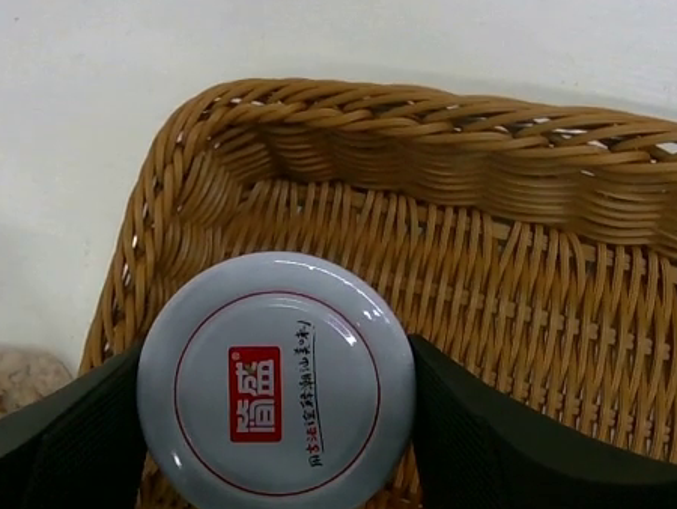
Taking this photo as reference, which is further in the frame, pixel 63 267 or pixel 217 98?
pixel 63 267

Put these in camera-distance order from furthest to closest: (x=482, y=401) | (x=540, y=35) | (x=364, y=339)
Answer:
(x=540, y=35)
(x=364, y=339)
(x=482, y=401)

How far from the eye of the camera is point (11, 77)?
29.0 cm

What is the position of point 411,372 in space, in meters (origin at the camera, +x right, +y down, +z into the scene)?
(0.015, 0.024, 0.123)

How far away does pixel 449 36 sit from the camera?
0.856 ft

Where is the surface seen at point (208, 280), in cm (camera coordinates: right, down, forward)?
(-2.7, 0.5, 12.1)

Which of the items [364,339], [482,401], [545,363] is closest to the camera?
[482,401]

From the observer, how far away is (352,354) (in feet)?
0.391

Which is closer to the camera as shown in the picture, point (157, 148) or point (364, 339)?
point (364, 339)

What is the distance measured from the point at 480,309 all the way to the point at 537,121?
7.3 centimetres

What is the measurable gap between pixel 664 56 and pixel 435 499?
21.4 cm

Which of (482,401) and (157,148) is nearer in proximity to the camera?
(482,401)

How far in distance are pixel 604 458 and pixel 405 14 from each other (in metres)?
0.232

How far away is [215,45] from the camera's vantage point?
0.907 ft

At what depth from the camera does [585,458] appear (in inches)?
2.92

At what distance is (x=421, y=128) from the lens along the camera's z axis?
7.49 inches

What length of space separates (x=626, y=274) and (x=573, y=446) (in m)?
0.159

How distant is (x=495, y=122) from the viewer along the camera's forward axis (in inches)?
7.34

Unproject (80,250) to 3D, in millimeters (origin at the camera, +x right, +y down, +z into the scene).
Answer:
(-118, -2, 262)

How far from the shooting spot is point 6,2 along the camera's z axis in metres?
0.301

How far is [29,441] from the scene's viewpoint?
0.263ft

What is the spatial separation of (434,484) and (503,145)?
11.0 cm
